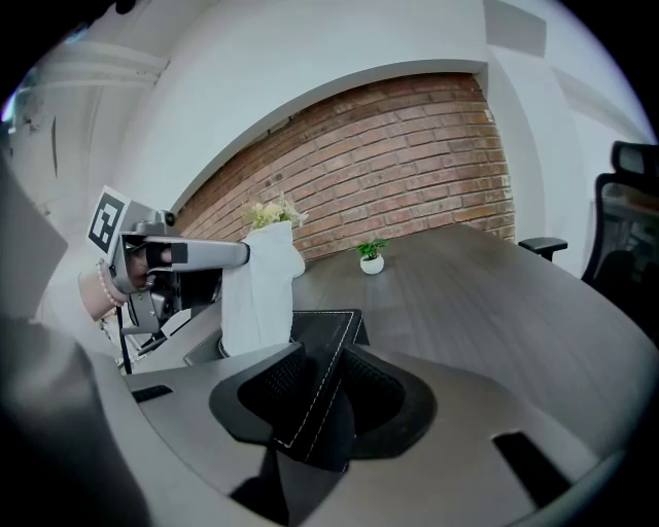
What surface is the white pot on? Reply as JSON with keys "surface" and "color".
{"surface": "table", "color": "gray"}
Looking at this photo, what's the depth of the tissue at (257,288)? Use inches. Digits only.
5.9
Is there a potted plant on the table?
Yes, a small green one.
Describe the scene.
A fisheye view shows a gray table with a small green plant in a white pot, a black item with pale stitching, and a white cloth or tissue. On the left, a hand wearing a beaded bracelet is at a gripper device with a black-and-white square marker. Behind the table are a brick wall section and white walls, with a black office chair on the right.
